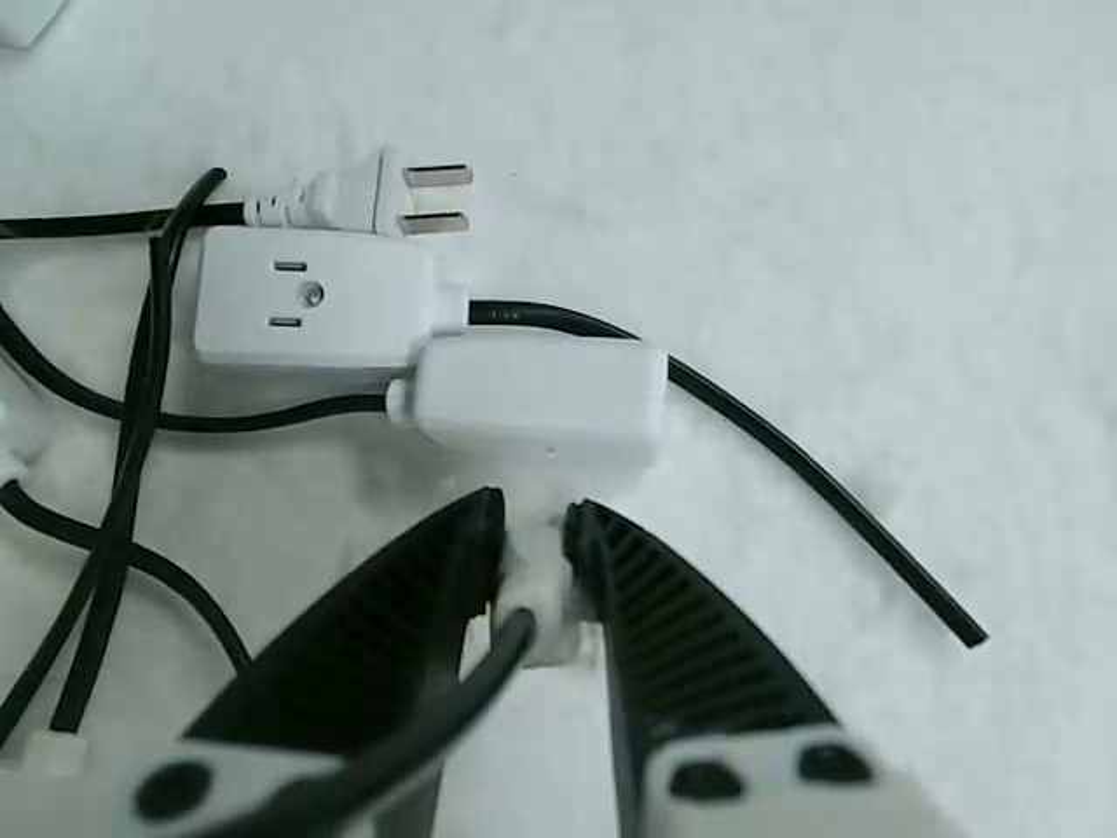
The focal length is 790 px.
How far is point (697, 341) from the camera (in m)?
0.180
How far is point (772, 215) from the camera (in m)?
0.186
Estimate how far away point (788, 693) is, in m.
0.089
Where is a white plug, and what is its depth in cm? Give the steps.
Location: (288, 297)
Endpoints: (200, 293), (466, 309)
Size in the image = √((466 − 200)² + (309 − 293)²) = 266 px
Actual size ≈ 5.4 cm
Distance from the camera = focal length × actual size / size in the image = 790 × 5.4 / 266 = 16.0 cm
